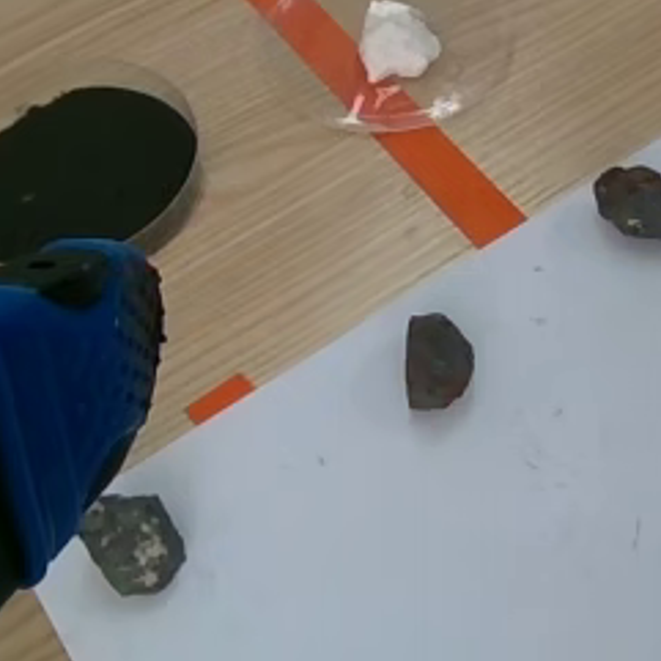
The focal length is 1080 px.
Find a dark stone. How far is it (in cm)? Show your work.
Position in the image: (437, 352)
Edges: (440, 316), (440, 407)
Size in pixels = 407 - 316 = 91 px
True size: about 2.5 cm
Distance from the camera = focal length * true size / size in pixels = 1080 * 2.5 / 91 = 29.7 cm
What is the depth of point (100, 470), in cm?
10.3
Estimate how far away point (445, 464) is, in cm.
29.8
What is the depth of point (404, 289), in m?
0.331
